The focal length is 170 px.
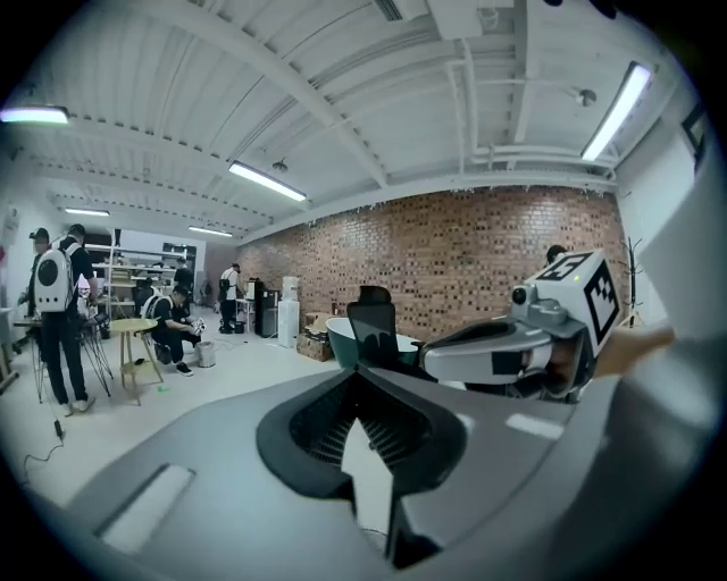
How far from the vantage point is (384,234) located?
7.944 feet

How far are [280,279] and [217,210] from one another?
236.5cm

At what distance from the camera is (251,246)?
14.678 feet

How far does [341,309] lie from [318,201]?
2.183 meters

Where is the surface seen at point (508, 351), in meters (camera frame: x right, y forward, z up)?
(0.107, 0.095, -0.046)

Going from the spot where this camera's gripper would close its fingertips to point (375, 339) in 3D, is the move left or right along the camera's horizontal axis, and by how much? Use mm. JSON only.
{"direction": "right", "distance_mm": 134}

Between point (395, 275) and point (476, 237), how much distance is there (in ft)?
3.750

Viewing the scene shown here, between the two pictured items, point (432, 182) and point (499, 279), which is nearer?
point (499, 279)

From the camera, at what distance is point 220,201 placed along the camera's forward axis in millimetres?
2892

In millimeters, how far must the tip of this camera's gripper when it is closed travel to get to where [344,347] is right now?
1894

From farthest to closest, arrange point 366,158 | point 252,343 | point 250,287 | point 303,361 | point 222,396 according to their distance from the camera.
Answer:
point 250,287, point 252,343, point 303,361, point 366,158, point 222,396

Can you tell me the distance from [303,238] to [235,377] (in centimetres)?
266.0

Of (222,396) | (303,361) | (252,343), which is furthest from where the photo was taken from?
(252,343)

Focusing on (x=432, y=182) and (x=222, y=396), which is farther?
(x=432, y=182)

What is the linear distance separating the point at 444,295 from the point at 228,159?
139.05 inches

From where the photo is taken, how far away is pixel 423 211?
84.33 inches

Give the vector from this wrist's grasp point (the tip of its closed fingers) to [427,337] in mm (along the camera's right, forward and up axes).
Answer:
(885, 1961, -595)

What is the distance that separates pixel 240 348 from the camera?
99.66 inches

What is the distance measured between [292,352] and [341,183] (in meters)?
2.985

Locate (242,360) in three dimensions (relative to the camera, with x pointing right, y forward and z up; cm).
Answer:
(-171.2, 214.2, -108.1)

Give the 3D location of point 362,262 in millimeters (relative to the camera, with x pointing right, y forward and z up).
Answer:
(69, 2590, 380)

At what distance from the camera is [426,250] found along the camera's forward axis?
2117 mm

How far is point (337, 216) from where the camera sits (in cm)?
287.6

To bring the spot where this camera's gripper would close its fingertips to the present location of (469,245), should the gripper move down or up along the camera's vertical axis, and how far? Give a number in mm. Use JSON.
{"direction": "up", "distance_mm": 565}

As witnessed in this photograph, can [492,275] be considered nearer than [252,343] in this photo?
Yes

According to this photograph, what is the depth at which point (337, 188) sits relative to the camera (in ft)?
9.170

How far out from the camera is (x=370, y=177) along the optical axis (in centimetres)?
246.1
